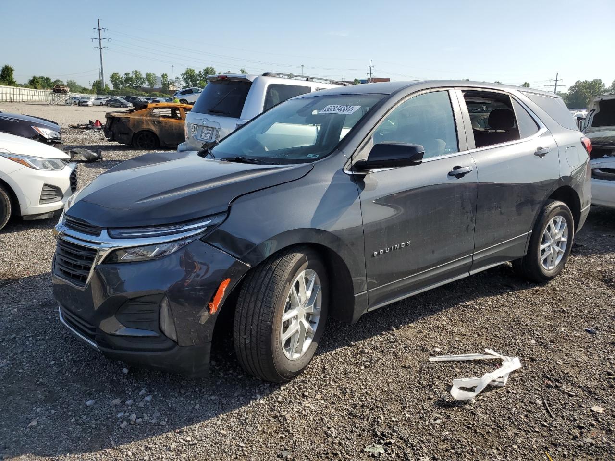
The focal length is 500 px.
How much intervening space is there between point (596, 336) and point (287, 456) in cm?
254

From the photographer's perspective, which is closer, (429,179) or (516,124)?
(429,179)

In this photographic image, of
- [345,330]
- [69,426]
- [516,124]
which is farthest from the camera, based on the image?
[516,124]

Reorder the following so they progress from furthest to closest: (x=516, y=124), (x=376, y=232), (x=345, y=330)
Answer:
(x=516, y=124) → (x=345, y=330) → (x=376, y=232)

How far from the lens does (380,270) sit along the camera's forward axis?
3.15 m

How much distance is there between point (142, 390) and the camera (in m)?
2.87

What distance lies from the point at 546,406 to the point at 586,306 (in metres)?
1.77

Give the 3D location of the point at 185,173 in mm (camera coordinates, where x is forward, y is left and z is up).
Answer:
(3066, 752, 355)

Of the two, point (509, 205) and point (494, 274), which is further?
point (494, 274)

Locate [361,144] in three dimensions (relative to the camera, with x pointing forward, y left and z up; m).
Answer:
(3.16, -0.34, 0.55)

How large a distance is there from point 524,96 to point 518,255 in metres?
1.46

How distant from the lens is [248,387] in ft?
9.55

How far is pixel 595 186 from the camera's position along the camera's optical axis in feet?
22.2

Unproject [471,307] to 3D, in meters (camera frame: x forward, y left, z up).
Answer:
(4.10, -1.35, -0.63)

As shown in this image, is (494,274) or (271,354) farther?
(494,274)

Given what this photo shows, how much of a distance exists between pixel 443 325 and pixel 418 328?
0.69ft

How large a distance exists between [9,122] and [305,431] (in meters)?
8.80

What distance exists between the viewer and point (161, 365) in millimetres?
2602

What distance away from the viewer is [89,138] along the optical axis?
1803 centimetres

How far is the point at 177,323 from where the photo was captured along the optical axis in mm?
2516

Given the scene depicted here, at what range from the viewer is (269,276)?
2.65 m

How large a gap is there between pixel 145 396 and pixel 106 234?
37.7 inches

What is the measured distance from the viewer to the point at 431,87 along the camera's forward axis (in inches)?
146
